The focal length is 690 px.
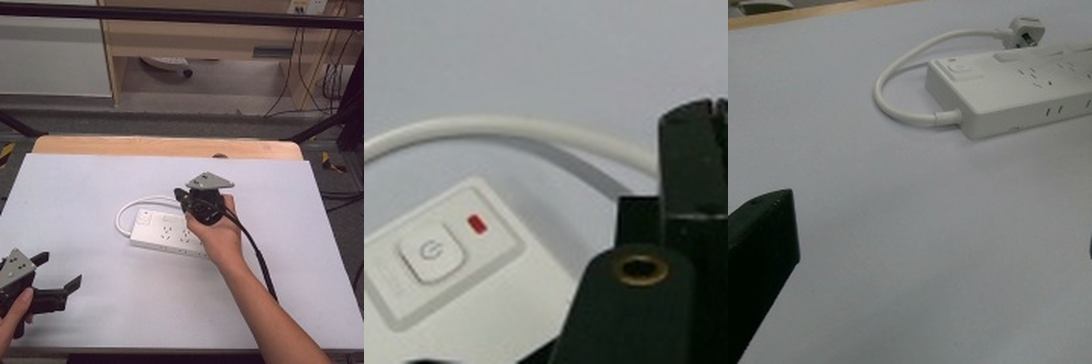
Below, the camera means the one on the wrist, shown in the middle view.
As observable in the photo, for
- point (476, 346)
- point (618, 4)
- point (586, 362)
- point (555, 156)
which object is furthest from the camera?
point (618, 4)

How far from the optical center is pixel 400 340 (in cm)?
17.6

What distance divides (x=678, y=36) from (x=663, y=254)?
0.217m

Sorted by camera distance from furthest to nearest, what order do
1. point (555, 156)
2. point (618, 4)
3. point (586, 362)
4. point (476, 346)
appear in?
point (618, 4), point (555, 156), point (476, 346), point (586, 362)

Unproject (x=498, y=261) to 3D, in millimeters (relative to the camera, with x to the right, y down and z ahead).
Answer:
(-11, 20, 184)

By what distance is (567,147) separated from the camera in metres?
0.243

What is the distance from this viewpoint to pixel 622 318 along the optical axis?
0.212ft

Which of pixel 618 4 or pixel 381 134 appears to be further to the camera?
pixel 618 4

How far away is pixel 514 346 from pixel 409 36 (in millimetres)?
164

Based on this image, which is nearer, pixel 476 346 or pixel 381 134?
pixel 476 346

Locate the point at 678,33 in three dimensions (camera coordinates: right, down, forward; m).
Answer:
(0.055, -0.062, 0.277)

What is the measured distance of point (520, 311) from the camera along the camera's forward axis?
6.92 inches

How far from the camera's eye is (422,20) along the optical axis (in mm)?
298

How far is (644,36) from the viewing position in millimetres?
277

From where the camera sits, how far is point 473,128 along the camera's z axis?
0.245 metres

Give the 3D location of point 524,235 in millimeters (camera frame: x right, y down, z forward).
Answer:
(-5, 14, 191)

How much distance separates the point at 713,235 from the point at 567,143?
0.154m

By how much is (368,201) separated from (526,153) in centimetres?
5.3

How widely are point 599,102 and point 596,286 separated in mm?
191

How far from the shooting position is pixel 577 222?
8.74 inches

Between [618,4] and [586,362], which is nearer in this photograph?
[586,362]

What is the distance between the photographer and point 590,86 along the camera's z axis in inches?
10.28
